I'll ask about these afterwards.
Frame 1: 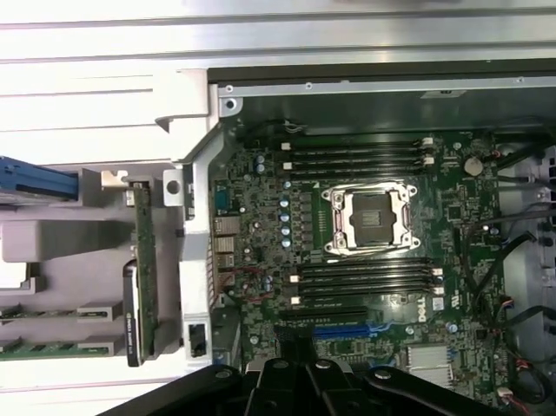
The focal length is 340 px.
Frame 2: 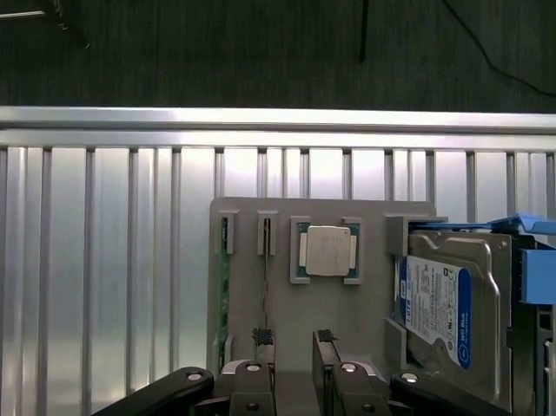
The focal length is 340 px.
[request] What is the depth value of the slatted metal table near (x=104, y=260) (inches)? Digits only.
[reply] 12.2
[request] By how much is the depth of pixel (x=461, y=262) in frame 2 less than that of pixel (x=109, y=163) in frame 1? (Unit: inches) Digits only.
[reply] 6.8
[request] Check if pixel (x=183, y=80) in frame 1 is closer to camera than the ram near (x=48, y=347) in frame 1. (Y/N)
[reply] Y
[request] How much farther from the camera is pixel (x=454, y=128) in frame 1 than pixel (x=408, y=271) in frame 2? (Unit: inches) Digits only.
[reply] 3.3
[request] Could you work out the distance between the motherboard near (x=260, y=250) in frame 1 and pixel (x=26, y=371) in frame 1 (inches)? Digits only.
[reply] 11.3
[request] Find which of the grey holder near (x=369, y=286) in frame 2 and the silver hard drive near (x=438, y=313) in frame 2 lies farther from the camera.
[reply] grey holder
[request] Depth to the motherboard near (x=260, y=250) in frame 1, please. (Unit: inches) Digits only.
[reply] 14.0
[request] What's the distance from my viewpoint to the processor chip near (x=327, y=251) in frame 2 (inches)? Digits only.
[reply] 11.7
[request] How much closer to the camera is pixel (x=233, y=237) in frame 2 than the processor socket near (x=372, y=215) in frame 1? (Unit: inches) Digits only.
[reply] 2.4
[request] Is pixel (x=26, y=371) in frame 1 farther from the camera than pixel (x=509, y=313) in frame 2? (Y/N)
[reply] Y
